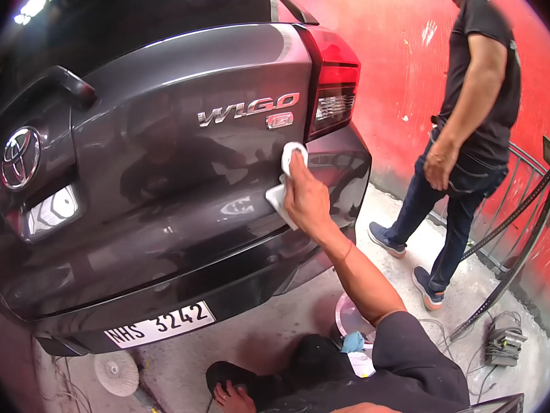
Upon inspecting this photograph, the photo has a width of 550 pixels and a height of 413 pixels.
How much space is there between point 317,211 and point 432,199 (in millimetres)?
766

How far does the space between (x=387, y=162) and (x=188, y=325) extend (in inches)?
84.27

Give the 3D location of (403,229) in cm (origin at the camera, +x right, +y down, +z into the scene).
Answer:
(68.3, 11.7, 97.1)

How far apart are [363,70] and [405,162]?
103.7 centimetres

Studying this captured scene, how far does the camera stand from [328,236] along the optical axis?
354 millimetres

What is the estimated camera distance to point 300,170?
382 mm

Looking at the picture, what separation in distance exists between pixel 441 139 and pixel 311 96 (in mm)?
403

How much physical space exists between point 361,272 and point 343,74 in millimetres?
434

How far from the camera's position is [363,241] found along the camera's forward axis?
4.194ft

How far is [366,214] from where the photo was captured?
1362 millimetres

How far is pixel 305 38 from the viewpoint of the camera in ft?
1.028

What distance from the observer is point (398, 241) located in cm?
106.0

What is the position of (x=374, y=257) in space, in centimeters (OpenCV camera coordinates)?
(59.2, 30.3, 113.3)

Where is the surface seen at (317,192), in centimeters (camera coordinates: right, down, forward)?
(7.4, -2.5, 36.1)

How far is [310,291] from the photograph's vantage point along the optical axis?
0.986m

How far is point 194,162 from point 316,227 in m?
0.445

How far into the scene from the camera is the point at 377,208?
1468 millimetres

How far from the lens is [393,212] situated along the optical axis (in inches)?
59.68
